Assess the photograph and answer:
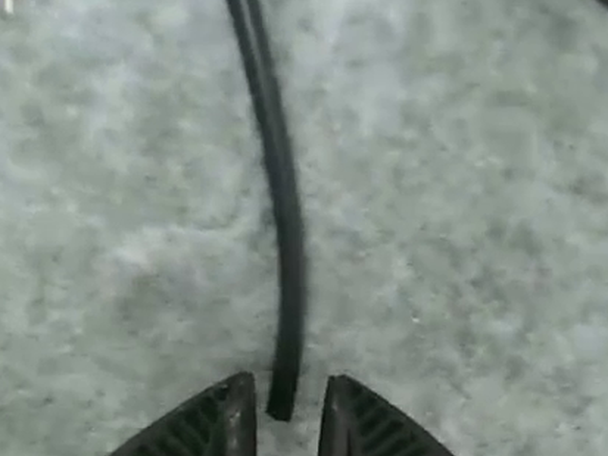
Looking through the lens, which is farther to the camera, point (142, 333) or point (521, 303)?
point (521, 303)

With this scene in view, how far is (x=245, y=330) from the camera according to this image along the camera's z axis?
11.9cm

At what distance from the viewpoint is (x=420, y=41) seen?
11.2 centimetres

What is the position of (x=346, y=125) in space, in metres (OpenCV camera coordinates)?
(0.007, -0.017, 0.113)

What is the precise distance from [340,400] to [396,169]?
4.2cm

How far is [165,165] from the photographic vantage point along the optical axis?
10.6 cm

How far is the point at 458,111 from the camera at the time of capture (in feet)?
0.387

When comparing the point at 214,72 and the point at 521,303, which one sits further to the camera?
the point at 521,303

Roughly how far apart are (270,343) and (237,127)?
0.040m

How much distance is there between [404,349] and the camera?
0.131m

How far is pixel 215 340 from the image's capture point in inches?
4.66

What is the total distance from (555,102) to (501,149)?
0.013 metres

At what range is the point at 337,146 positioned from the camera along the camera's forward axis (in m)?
0.114

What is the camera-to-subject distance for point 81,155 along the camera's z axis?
102 mm

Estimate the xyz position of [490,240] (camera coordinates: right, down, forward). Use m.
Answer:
(0.036, 0.002, 0.129)

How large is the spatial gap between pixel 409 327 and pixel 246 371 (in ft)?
0.109

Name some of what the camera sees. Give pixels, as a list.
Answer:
- black cord (278, 174)
